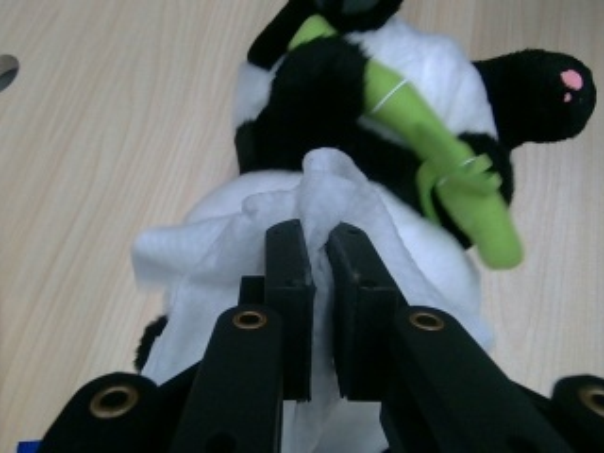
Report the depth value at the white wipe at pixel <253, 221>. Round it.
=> Approximately 11 cm.
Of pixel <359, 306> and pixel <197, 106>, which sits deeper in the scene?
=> Pixel <197, 106>, by depth.
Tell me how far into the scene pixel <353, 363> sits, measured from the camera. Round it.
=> That's 8 cm.
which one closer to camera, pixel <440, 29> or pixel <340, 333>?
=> Pixel <340, 333>, by the look of it.
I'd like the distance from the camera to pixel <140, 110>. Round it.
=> Estimated at 32 cm.
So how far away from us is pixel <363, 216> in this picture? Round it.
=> Maybe 11 cm.
